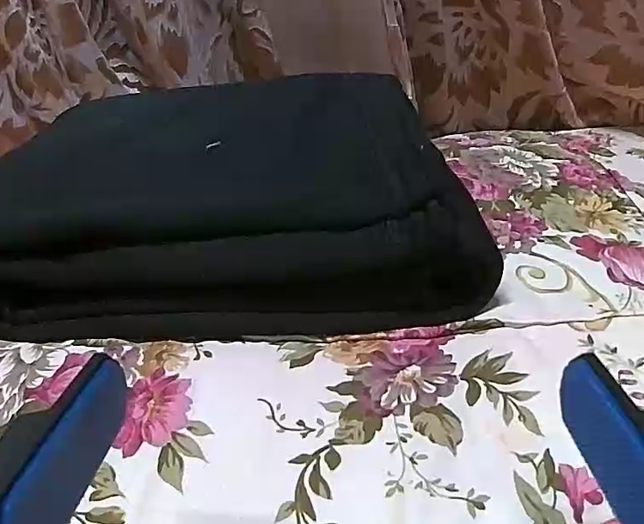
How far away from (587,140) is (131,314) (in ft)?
1.34

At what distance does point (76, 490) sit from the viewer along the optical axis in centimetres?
8.5

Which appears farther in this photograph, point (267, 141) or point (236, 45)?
point (236, 45)

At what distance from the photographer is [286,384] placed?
211mm

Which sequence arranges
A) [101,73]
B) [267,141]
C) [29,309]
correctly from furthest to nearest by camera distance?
[101,73]
[267,141]
[29,309]

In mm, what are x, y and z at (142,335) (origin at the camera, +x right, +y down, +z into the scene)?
(-84, 35, 236)

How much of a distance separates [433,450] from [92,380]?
0.12 m

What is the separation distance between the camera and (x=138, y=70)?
1.516 feet

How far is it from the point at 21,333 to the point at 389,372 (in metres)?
0.18

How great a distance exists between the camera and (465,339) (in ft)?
0.75

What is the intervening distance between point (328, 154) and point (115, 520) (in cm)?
20.1

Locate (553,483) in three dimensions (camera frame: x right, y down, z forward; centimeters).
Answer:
(7.7, 7.7, 15.6)

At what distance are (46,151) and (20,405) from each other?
0.18 meters

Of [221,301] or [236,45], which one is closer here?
[221,301]

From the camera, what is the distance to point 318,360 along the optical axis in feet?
0.73

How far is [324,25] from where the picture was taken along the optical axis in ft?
1.32

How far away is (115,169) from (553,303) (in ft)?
0.80

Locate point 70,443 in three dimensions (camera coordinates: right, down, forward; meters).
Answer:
(-0.046, 0.034, 0.085)

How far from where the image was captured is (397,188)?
0.775 feet

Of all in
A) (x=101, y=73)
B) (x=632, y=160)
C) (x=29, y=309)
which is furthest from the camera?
(x=101, y=73)

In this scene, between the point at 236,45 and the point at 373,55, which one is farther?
the point at 236,45

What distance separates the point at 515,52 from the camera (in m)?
0.43

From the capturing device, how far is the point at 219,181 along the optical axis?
254mm
